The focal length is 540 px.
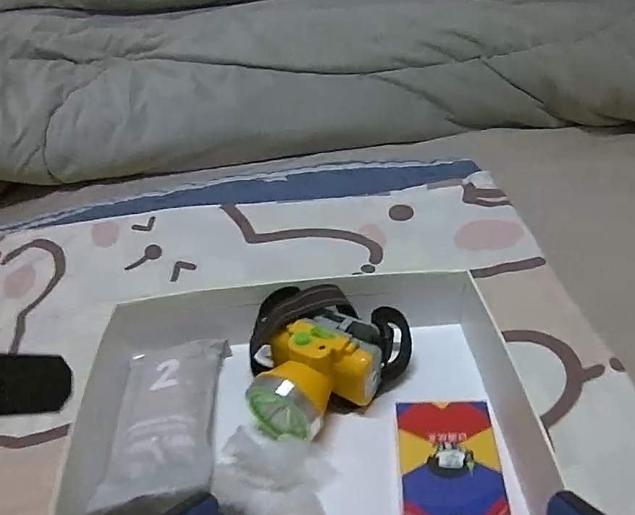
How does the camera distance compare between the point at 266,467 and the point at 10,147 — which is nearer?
the point at 266,467

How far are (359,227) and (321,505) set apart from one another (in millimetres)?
294

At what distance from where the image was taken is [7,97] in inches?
26.24

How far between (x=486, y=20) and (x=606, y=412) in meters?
0.62

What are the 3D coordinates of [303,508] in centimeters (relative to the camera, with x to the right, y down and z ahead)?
(-0.9, 12.9, 25.8)

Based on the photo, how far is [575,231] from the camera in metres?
0.52

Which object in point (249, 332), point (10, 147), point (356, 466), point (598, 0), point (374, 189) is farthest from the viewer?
point (598, 0)

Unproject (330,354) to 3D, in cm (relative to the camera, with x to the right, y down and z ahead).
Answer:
(0.8, 5.8, 32.0)

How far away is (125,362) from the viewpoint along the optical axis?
1.267 feet

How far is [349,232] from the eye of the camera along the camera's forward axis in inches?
20.34

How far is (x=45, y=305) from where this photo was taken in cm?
46.4

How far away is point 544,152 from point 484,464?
526 mm

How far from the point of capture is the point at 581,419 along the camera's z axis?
0.30m

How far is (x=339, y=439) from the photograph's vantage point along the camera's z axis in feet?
1.06

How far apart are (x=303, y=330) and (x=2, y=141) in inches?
22.62

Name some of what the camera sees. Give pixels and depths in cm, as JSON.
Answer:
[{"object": "grey packet", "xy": [167, 435], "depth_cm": 31.3}, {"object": "shallow white box", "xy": [355, 477], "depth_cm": 30.0}, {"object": "white crumpled wad", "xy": [279, 492], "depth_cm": 26.5}, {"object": "yellow headlamp", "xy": [319, 369], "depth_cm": 32.1}]

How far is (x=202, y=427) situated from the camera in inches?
12.72

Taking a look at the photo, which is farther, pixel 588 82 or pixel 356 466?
pixel 588 82
